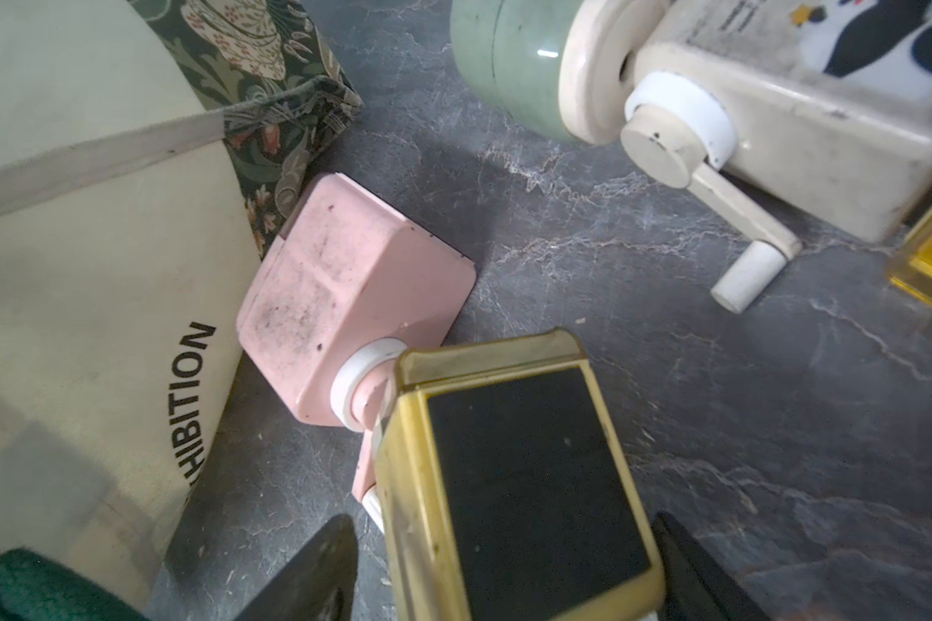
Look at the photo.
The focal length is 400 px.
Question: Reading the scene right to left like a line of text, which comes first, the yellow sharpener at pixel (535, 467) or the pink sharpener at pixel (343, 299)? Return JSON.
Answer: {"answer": "the yellow sharpener"}

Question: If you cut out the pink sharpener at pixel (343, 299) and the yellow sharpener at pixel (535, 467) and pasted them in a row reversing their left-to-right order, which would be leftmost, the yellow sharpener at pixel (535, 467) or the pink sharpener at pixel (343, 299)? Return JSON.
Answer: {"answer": "the yellow sharpener"}

